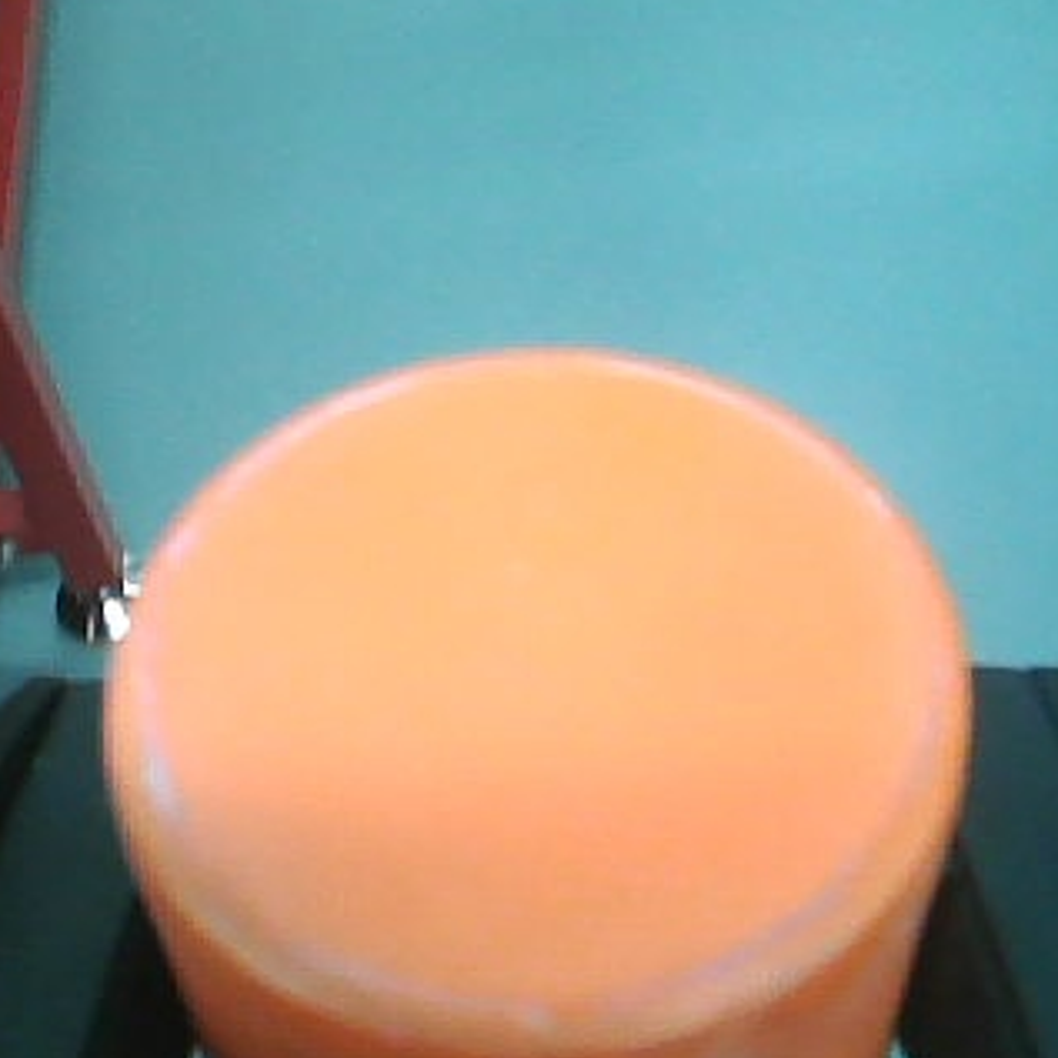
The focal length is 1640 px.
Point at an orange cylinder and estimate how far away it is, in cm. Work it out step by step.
Pixel: (539, 709)
Edge pixels: (111, 767), (962, 767)
Size in the image = 962 - 111 = 851 px
Physical size ≈ 4.9 cm
Distance = focal length × physical size / size in the image = 1640 × 4.9 / 851 = 9.4 cm
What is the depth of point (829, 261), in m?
1.486
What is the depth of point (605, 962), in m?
0.087
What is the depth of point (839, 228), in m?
1.510
